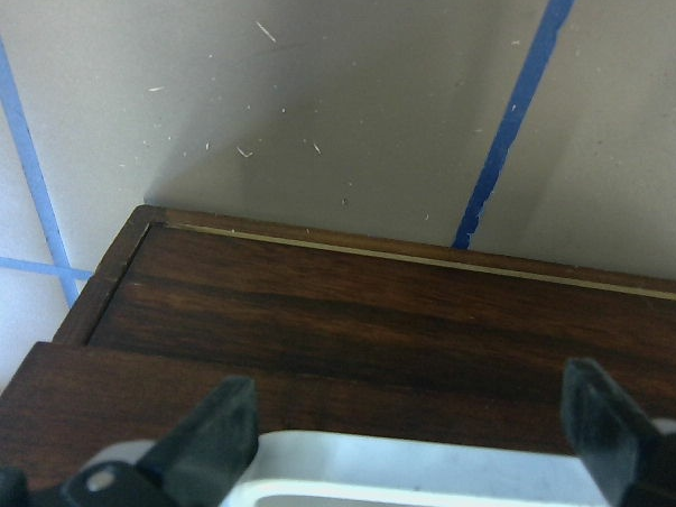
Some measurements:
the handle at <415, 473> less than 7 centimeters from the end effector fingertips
yep
